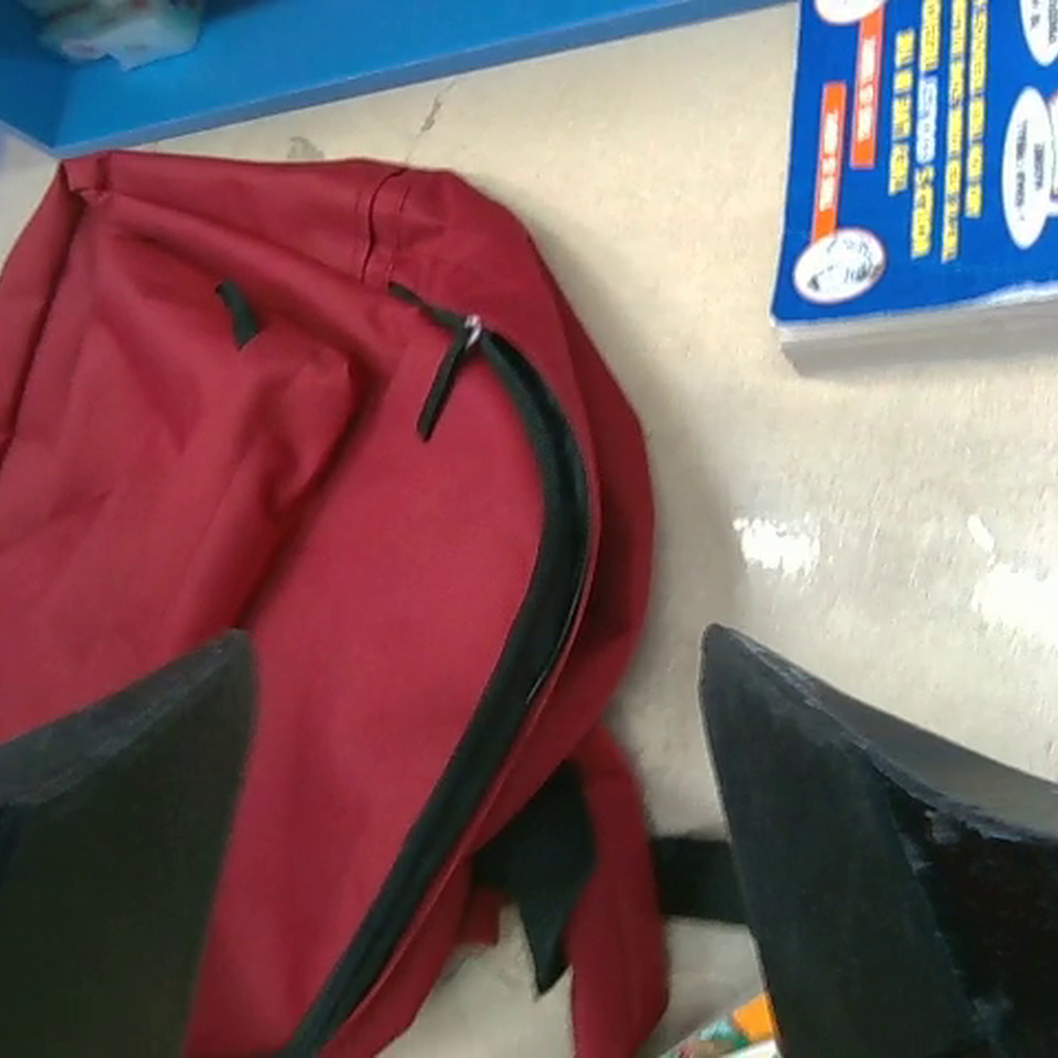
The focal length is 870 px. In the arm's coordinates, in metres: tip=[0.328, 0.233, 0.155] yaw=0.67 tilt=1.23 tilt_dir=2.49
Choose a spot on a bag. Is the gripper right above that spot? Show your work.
Bag: at (303, 406)
Where the gripper would land: (751, 705)
Error right in the image ≈ -0.150 m
Error up in the image ≈ 0.119 m
Image right, in the arm's axes = (cos(yaw), sin(yaw)) = (cos(0.67), sin(0.67)) = (0.784, 0.621)
Image up, in the arm's axes = (-sin(yaw), cos(yaw)) = (-0.621, 0.784)
Move = error right × image right + error up × image up = -0.150 × (0.784, 0.621) + 0.119 × (-0.621, 0.784) = (-0.191, 0.000) m
Goal = tip + move = (0.328, 0.233) + (-0.191, 0.000) = (0.137, 0.233) m
Length of the move = √((-0.191)² + 0.000²) = 0.191 m
Lined up (within 0.02 m)? 0.191 ≥ 0.02, so no
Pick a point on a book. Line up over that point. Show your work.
Book: at (979, 192)
Where the gripper would land: (751, 705)
Error right in the image ≈ 0.081 m
Error up in the image ≈ 0.120 m
Image right, in the arm's axes = (cos(yaw), sin(yaw)) = (cos(0.67), sin(0.67)) = (0.784, 0.621)
Image up, in the arm's axes = (-sin(yaw), cos(yaw)) = (-0.621, 0.784)
Move = error right × image right + error up × image up = 0.081 × (0.784, 0.621) + 0.120 × (-0.621, 0.784) = (-0.011, 0.144) m
Goal = tip + move = (0.328, 0.233) + (-0.011, 0.144) = (0.317, 0.377) m
Length of the move = √((-0.011)² + 0.144²) = 0.144 m
Lined up before moving (within 0.02 m)? 0.144 ≥ 0.02, so no
